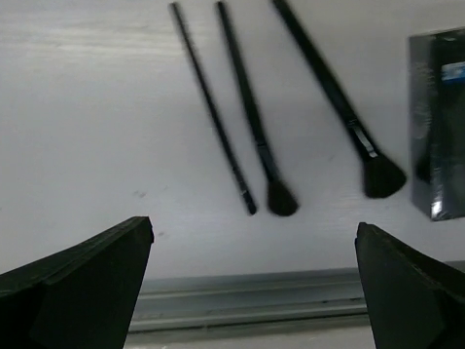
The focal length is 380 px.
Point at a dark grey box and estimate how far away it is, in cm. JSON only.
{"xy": [447, 64], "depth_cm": 27.1}
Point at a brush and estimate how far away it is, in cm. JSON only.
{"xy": [384, 177], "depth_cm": 32.9}
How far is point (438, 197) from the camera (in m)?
0.305
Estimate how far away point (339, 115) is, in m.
0.311
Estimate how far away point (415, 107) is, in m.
0.308
